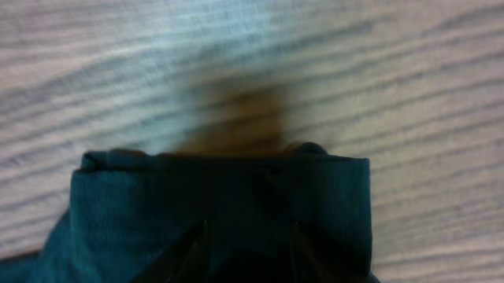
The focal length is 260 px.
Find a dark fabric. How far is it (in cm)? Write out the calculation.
Position in the image: (142, 196)
Edge pixels: (59, 220), (369, 210)
Span in the image = sqrt((369 - 59)^2 + (220 - 210)^2) = 310 px
Physical span: about 13.5 cm
Depth = focal length * physical span / span in the image = 260 * 13.5 / 310 = 11.3 cm
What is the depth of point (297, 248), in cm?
8.3
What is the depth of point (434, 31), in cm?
11.1
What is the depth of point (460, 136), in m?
0.12
